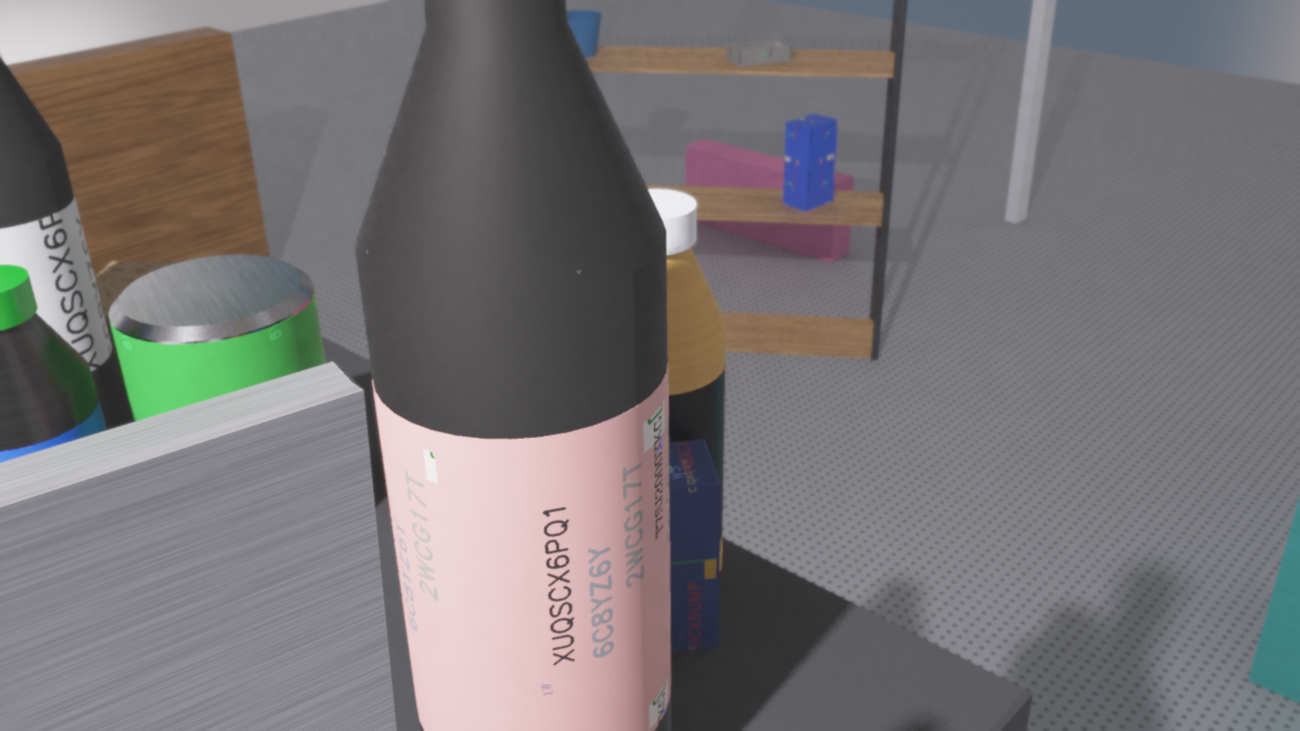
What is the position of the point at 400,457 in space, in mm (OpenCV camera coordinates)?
(-61, 23, 301)

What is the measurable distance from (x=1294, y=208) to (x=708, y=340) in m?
3.287

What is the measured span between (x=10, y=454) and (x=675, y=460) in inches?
9.04

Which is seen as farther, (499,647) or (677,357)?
(677,357)

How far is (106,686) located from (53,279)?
0.423 meters

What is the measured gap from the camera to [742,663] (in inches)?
17.11

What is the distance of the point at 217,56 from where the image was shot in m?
2.616

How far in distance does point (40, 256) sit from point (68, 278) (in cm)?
1.7

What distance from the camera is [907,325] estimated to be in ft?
8.651

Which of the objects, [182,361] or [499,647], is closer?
[499,647]

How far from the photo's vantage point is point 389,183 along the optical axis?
27.8cm

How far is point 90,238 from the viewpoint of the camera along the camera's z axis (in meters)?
2.532

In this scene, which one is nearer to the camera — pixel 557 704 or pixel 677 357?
pixel 557 704

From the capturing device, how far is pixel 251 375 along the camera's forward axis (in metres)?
0.444

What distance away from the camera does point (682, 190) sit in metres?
2.543

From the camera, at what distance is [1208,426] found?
7.368 ft

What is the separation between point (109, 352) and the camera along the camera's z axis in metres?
0.567

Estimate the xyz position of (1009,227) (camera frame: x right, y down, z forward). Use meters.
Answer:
(0.921, -0.353, 3.128)

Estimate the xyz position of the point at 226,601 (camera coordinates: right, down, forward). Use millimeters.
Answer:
(-56, 31, 161)

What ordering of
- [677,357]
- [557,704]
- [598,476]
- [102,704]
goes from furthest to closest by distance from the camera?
1. [677,357]
2. [557,704]
3. [598,476]
4. [102,704]

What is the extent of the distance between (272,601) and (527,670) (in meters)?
0.159

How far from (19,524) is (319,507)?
0.037m

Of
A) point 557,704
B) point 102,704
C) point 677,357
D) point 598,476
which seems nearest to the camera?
point 102,704
